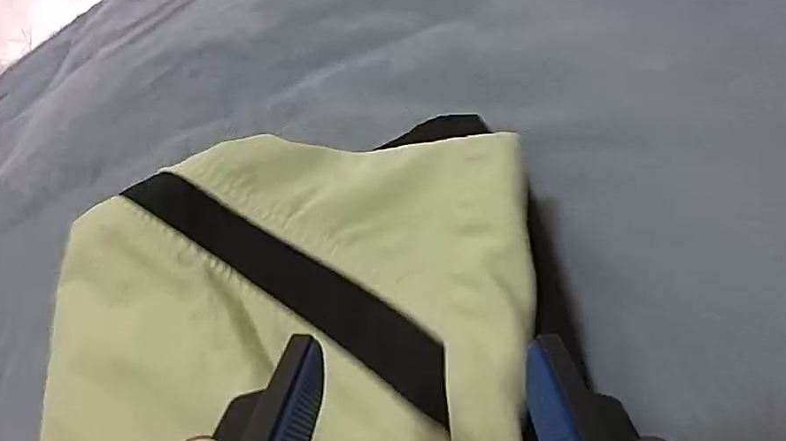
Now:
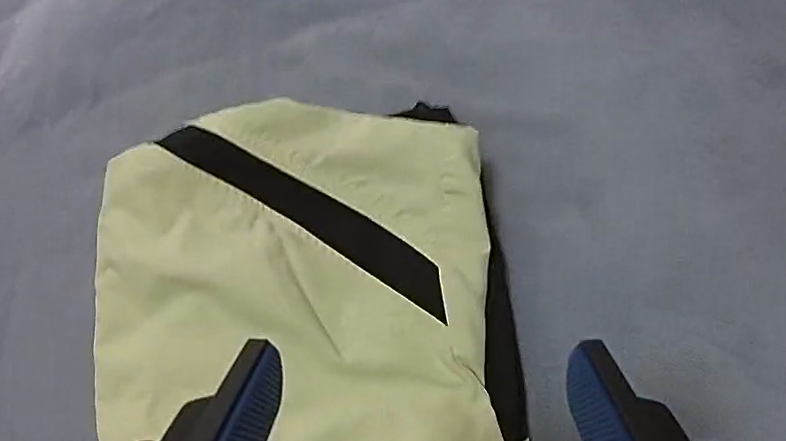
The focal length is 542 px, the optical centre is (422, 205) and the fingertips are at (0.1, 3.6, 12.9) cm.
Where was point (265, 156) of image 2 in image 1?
[239, 207]
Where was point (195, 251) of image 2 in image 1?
[155, 328]
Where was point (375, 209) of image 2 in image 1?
[370, 267]
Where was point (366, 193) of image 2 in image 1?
[363, 248]
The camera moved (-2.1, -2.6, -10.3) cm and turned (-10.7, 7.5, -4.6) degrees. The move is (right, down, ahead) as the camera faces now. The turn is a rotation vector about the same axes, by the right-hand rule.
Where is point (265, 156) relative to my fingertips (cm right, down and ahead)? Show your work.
In image 1: (239, 207)
Lens distortion: small
Corrected for the turn = (239, 207) rotated by (10.7, -7.5, 4.6) degrees = (156, 83)
Shift in x = 156 - 265 = -109 px
Pixels from centre = 156 - 422 = -266 px
Depth = (focal length · move right - pixels from centre · move ahead) / shift = (542 · (-2.1) - (-266) · (-10.3)) / (-109) = (-1138.2 - 2739.8) / (-109) = -3878 / (-109) = 35.6 cm
Right of the camera ≈ -10.7 cm
Down from the camera ≈ -3.3 cm
From the fingertips = (right, down, depth) - fingertips = (-10.7, -3.3, 35.6) - (0.1, 3.6, 12.9) = (-10.8, -6.9, 22.7) cm
Is that point where the fingertips would close? no
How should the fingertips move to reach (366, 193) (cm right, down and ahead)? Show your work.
In image 1: (363, 248)
Lens distortion: small
Corrected for the turn = (363, 248) rotated by (10.7, -7.5, 4.6) degrees = (290, 138)
Shift in x = 290 - 366 = -76 px
Pixels from centre = 290 - 422 = -132 px
Depth = (focal length · move right - pixels from centre · move ahead) / shift = (542 · (-2.1) - (-132) · (-10.3)) / (-76) = (-1138.2 - 1359.6) / (-76) = -2497.8 / (-76) = 32.9 cm
Right of the camera = (x - centre x) · depth / focal length = (366 - 422) · 32.9 / 542 = -3.4 cm
Down from the camera = (y - centre y) · depth / focal length = (193 - 205) · 32.9 / 542 = -0.7 cm
From the fingertips = (right, down, depth) - fingertips = (-3.4, -0.7, 32.9) - (0.1, 3.6, 12.9) = (-3.5, -4.3, 20.0) cm
Is that point where the fingertips would close? no
